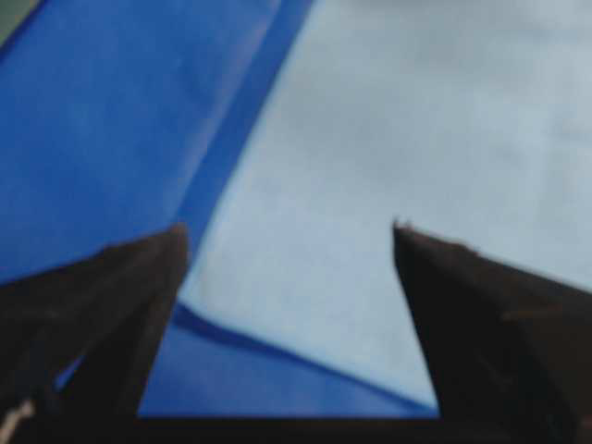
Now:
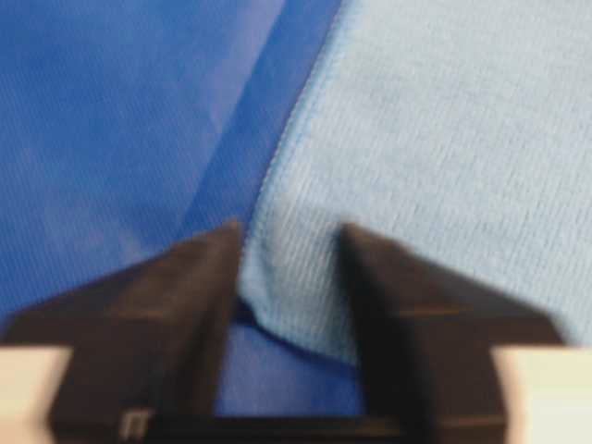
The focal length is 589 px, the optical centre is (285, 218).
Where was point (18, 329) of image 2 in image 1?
on the gripper
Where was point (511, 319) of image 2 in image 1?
on the gripper
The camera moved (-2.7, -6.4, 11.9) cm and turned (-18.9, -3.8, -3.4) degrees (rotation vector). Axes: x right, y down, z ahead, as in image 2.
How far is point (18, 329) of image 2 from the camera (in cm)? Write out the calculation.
In image 1: it moves with the camera, so can't triangulate
Depth by eye ≈ 9.1 cm
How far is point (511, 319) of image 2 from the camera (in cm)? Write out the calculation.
In image 1: it moves with the camera, so can't triangulate
Depth by eye ≈ 9.5 cm
